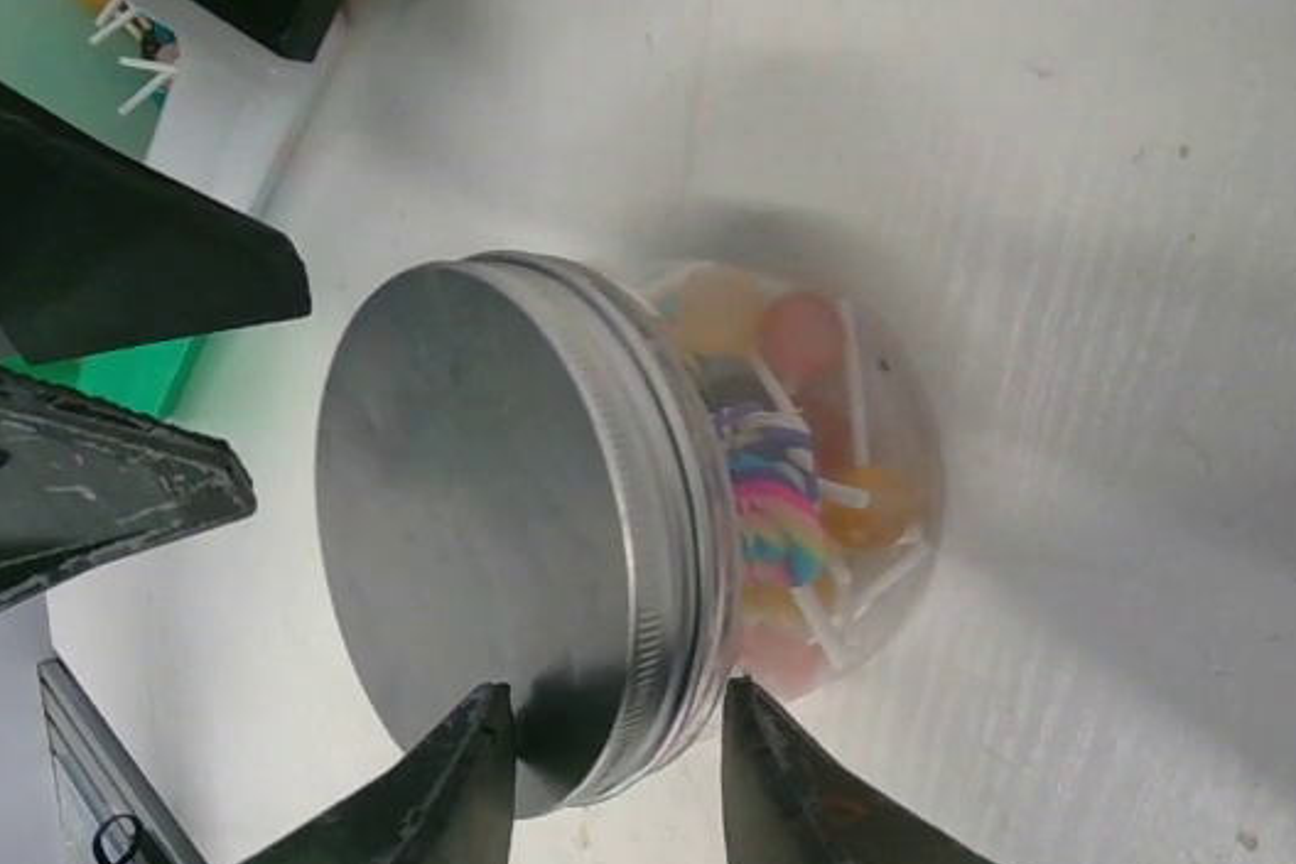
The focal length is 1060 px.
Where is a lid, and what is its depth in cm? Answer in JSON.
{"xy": [514, 482], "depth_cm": 14.0}
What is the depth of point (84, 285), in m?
0.209
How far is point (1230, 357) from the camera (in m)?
0.134
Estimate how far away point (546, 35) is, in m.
0.221
